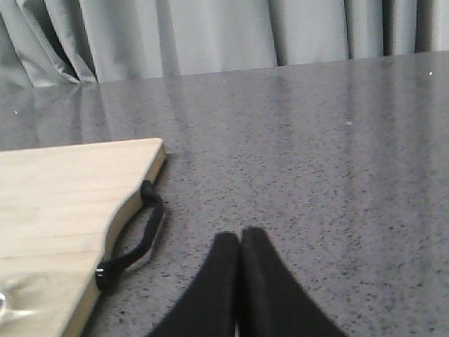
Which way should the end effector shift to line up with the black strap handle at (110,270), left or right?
left
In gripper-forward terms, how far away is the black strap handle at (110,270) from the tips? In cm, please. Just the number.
12.5
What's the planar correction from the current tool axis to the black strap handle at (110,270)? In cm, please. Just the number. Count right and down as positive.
-7.5, 9.3
